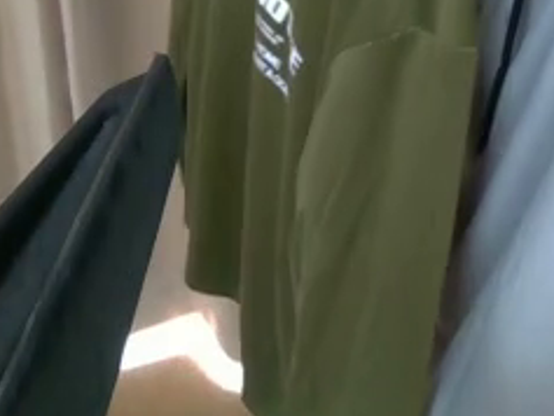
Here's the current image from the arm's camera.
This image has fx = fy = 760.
Comparing point (197, 414) with point (99, 50), the object at greater depth is point (197, 414).
Point (47, 99) sits 38.2 inches from the camera.
The estimated depth of point (150, 19) from the camera is 33.8 inches.
The vector from point (99, 50) to point (47, 99) has a length of 4.1 inches.
The actual distance between point (150, 19) and point (197, 414) is close to 21.8 inches.
